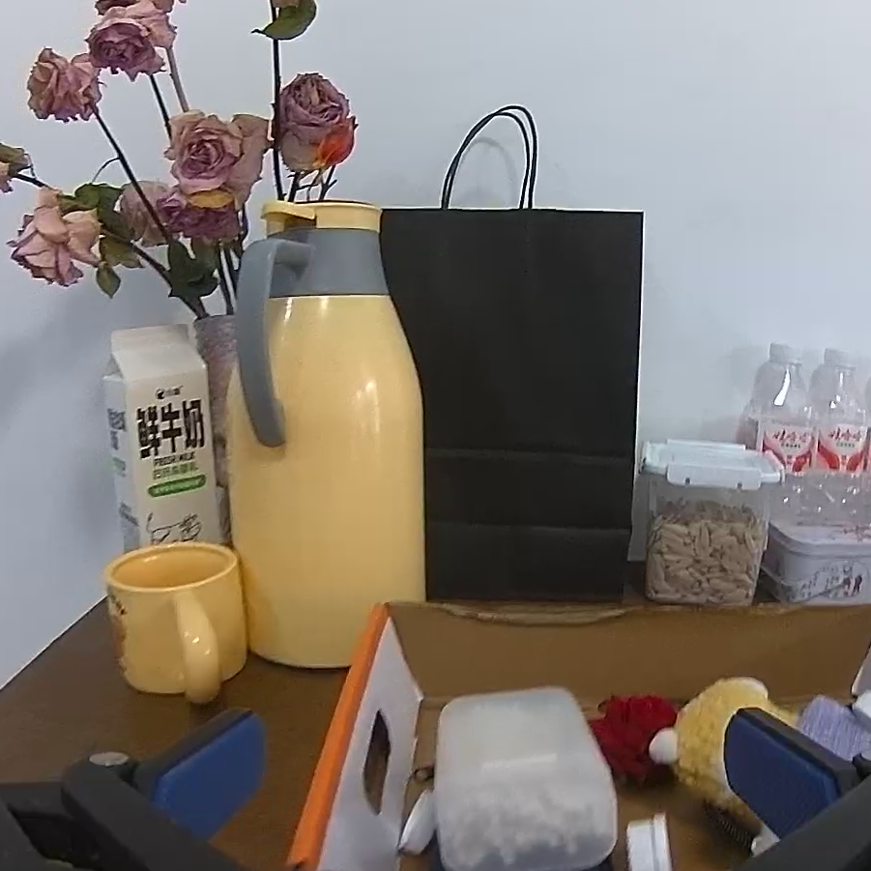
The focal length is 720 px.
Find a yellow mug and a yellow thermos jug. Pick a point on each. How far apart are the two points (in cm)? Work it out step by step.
Yellow mug: pixel (175, 599), depth ≈ 41.2 cm
Yellow thermos jug: pixel (326, 451), depth ≈ 44.3 cm
Difference across the image ≈ 12.9 cm
Depth difference = 44.3 - 41.2 = 3.1 cm
Straight-line distance = sqrt(difference across the image^2 + depth difference^2) = sqrt(12.9^2 + 3.1^2) = 13.3 cm
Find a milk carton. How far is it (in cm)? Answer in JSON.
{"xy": [154, 381], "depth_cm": 50.4}
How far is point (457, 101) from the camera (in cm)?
59.5
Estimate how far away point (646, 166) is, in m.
0.61
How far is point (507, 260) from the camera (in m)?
0.55
